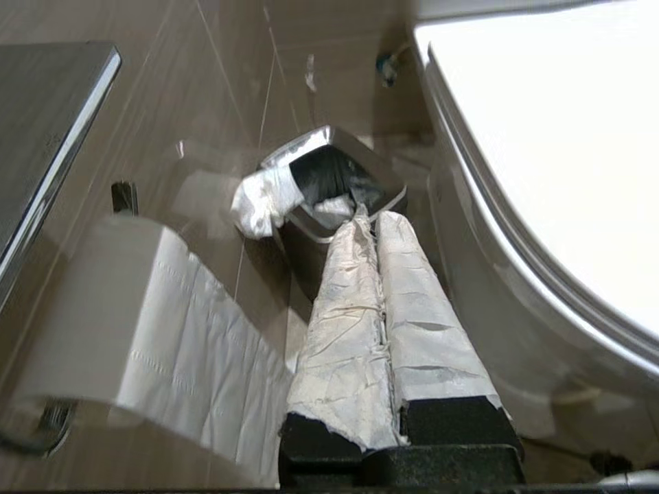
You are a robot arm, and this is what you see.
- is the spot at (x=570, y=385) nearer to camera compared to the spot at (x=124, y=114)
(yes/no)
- no
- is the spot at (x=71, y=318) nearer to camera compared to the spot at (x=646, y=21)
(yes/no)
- yes
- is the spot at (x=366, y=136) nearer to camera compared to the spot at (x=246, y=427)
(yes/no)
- no
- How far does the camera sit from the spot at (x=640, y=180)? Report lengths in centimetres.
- 41.9 centimeters
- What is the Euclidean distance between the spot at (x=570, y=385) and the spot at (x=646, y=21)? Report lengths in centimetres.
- 52.3 centimeters
